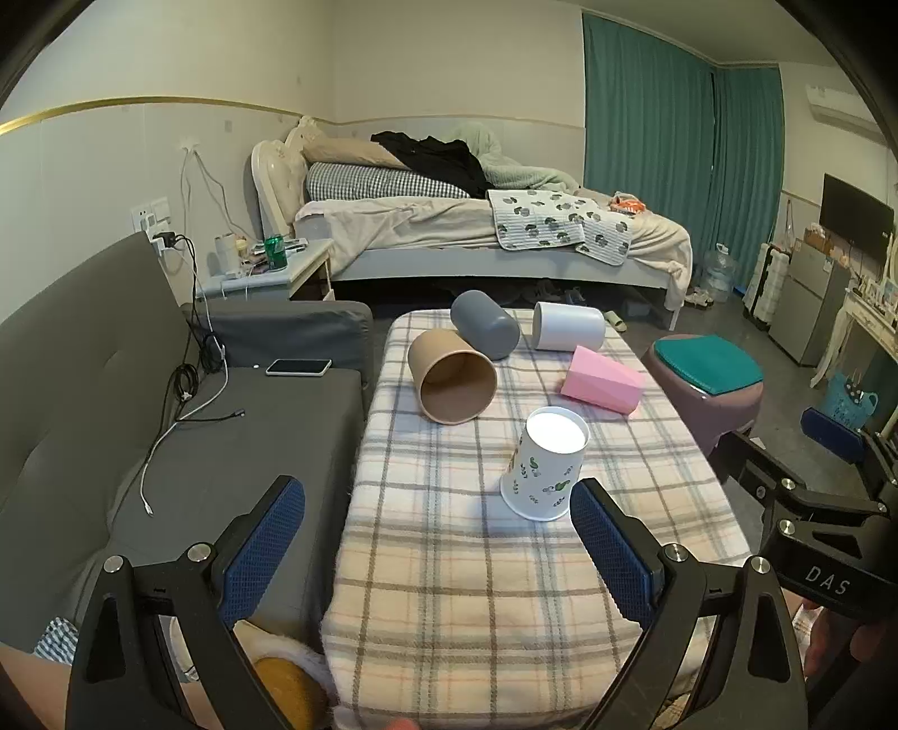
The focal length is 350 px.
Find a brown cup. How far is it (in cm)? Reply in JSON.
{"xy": [453, 376], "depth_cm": 44.4}
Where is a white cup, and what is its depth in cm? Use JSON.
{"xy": [544, 470], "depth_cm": 25.2}
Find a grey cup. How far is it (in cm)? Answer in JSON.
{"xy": [488, 328], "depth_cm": 45.6}
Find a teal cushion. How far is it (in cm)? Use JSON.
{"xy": [712, 363], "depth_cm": 55.3}
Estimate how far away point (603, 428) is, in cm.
37.1
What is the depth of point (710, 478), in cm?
29.0
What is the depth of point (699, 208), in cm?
244.2
